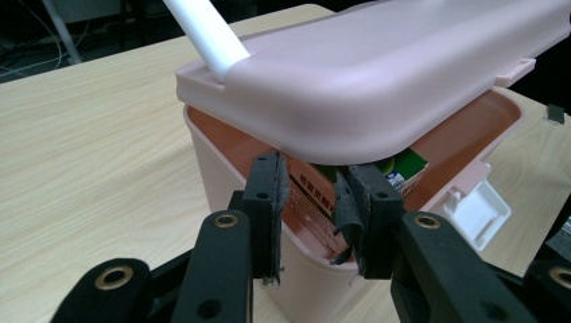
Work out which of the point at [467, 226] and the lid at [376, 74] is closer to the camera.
The lid at [376, 74]
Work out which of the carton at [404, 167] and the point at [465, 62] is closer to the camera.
The point at [465, 62]
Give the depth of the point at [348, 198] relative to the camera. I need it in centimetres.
9 centimetres
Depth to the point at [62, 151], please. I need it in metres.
0.33 metres
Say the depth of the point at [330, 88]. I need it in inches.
3 inches
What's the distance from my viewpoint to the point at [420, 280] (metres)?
0.06 metres
